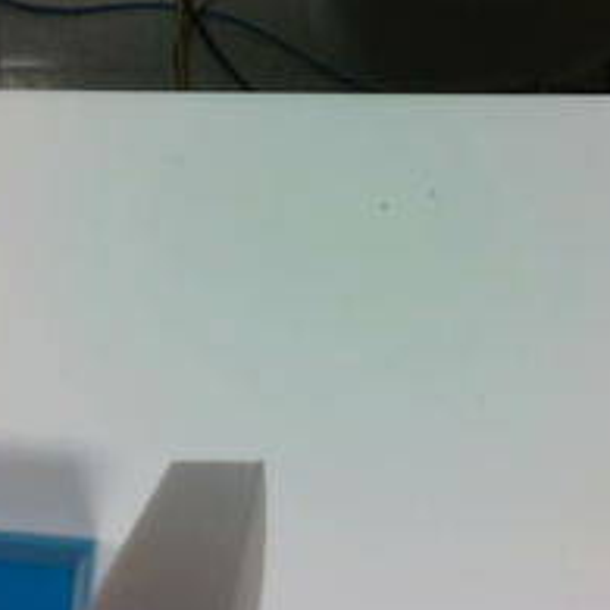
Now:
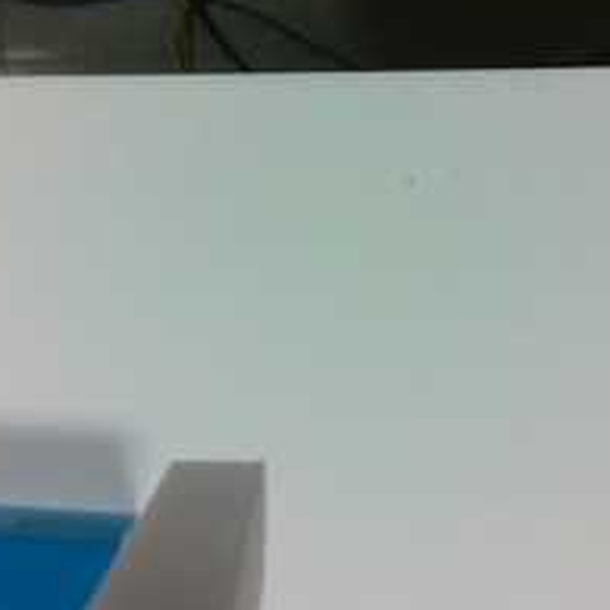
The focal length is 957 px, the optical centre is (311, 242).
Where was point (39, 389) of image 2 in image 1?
[1, 408]
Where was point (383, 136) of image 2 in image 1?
[357, 159]
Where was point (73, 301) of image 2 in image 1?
[39, 320]
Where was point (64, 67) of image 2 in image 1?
[59, 76]
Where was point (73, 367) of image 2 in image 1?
[37, 387]
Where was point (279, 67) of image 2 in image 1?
[275, 81]
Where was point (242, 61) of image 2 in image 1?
[238, 75]
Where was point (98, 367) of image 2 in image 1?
[62, 387]
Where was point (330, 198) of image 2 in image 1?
[302, 221]
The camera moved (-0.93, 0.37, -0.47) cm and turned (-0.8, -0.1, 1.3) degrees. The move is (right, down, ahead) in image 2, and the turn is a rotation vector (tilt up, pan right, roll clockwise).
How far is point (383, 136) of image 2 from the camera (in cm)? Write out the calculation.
Same point in image 1: (357, 159)
Lens distortion: small
Corrected for the turn = (357, 159) rotated by (0.8, 0.1, -1.3) degrees = (357, 144)
Disparity in x = 357 - 383 = -26 px
Pixels from centre = 357 - 311 = 46 px
Depth = (focal length · move right - pixels from centre · move ahead) / disparity = (957 · (-0.93) - 46 · (-0.47)) / (-26) = (-890.01 - (-21.62)) / (-26) = -868.39 / (-26) = 33.4 cm
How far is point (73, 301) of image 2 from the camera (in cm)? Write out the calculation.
Same point in image 1: (39, 320)
Lens distortion: small
Corrected for the turn = (39, 320) rotated by (0.8, 0.1, -1.3) degrees = (43, 313)
Disparity in x = 43 - 73 = -30 px
Pixels from centre = 43 - 311 = -268 px
Depth = (focal length · move right - pixels from centre · move ahead) / disparity = (957 · (-0.93) - (-268) · (-0.47)) / (-30) = (-890.01 - 125.96) / (-30) = -1015.97 / (-30) = 33.9 cm
